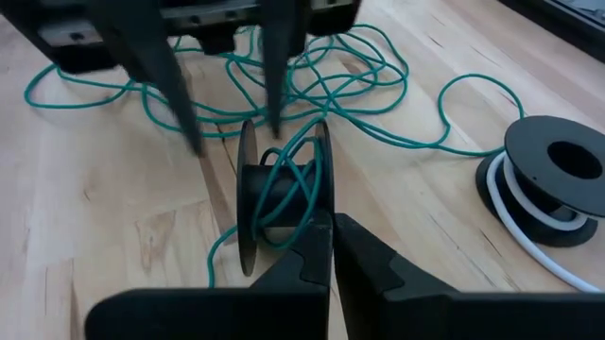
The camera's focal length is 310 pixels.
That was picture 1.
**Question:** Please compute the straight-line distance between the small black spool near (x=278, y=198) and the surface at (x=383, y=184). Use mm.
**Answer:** 81

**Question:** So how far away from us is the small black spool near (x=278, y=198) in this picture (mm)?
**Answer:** 126

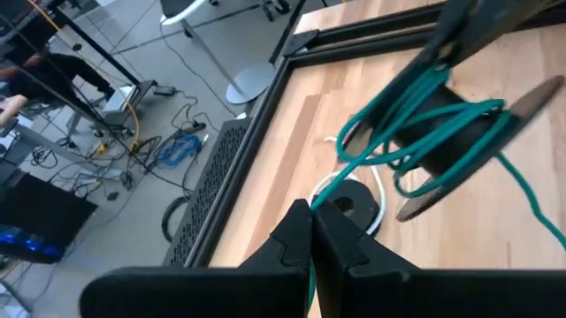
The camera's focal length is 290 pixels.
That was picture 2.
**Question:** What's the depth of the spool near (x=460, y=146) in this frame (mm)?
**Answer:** 121

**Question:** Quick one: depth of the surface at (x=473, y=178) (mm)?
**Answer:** 288

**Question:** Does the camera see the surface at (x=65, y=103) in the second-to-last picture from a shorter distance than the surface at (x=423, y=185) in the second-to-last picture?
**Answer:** No.

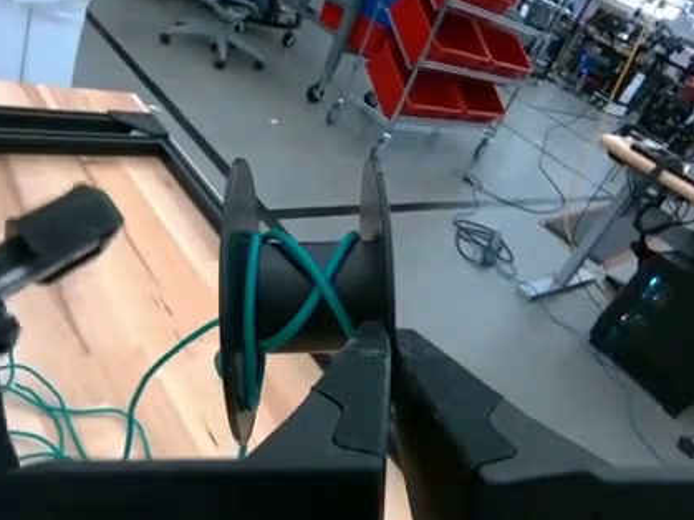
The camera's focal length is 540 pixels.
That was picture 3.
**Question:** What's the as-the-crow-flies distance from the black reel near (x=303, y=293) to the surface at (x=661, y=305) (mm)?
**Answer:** 2402

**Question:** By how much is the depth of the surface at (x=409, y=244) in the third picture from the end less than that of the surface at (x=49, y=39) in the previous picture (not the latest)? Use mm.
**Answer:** 1802

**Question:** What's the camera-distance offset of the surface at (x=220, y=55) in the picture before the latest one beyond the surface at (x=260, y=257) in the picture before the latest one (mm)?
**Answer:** 2374

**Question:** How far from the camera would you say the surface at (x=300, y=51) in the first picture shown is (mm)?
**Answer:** 194

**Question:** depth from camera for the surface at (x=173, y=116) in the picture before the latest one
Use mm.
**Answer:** 2268

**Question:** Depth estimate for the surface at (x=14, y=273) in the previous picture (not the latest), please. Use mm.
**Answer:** 2157

